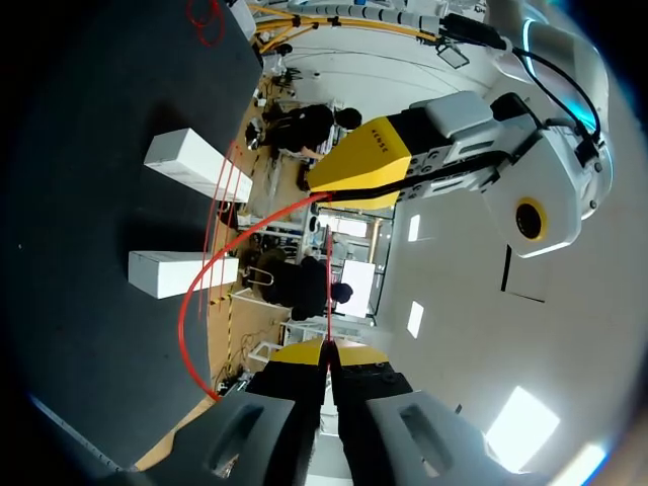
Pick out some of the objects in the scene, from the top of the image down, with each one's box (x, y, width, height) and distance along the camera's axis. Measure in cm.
- white rectangular block: [144, 129, 108, 73], 26.1 cm
- white rectangular block: [129, 251, 109, 48], 26.4 cm

